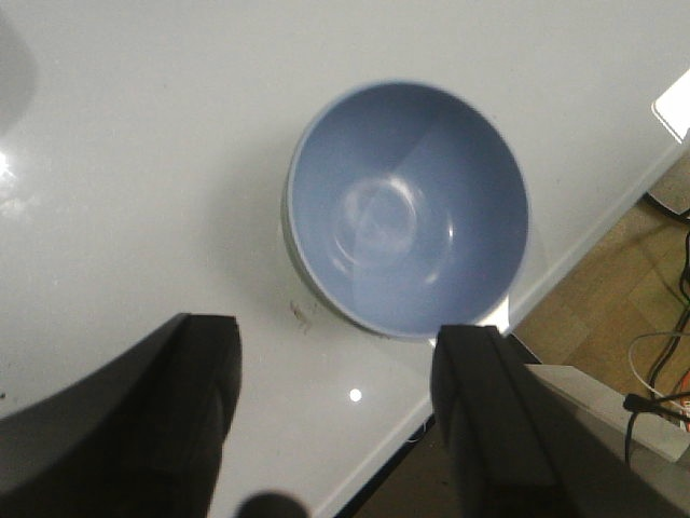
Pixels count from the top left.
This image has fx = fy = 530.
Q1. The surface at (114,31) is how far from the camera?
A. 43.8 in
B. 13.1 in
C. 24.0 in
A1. B.

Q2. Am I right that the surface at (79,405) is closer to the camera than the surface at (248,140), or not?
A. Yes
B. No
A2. A.

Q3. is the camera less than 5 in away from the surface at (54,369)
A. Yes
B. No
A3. B.

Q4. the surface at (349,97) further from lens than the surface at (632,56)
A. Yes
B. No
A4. B.

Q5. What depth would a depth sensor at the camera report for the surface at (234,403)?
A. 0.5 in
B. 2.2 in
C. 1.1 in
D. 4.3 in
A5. D.

